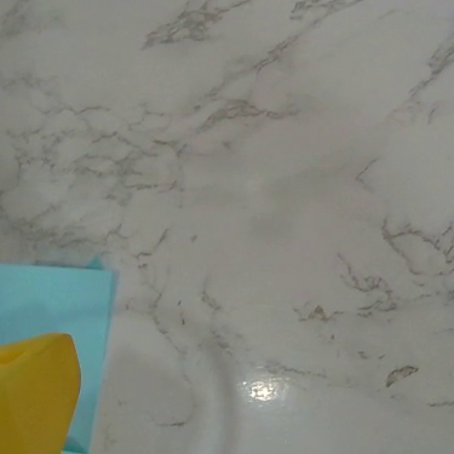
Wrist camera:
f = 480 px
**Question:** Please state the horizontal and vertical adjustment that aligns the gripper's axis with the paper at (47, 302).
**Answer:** Shift 14.9 centimeters to the left and 13.1 centimeters down.

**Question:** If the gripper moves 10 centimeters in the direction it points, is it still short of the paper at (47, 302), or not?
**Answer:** Yes

